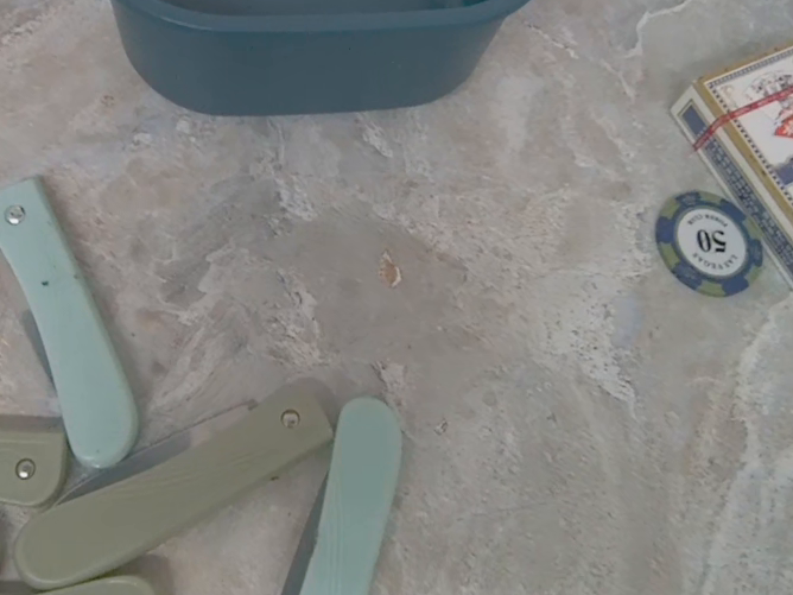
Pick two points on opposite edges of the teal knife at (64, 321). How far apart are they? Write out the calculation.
True span ~ 9.7 cm
Endpoints: (13, 185), (117, 462)
Span in pixels = sqrt((117 - 13)**2 + (462 - 185)**2) = 296 px
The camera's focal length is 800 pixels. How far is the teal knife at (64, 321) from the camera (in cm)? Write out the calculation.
Depth = focal length * true span / span in pixels = 800 * 9.7 / 296 = 26.2 cm
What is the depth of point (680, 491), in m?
0.265
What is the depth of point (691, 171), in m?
0.318
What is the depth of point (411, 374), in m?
0.274
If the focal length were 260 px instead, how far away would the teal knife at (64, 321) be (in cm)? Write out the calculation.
Depth = focal length * true span / span in pixels = 260 * 9.7 / 296 = 8.5 cm
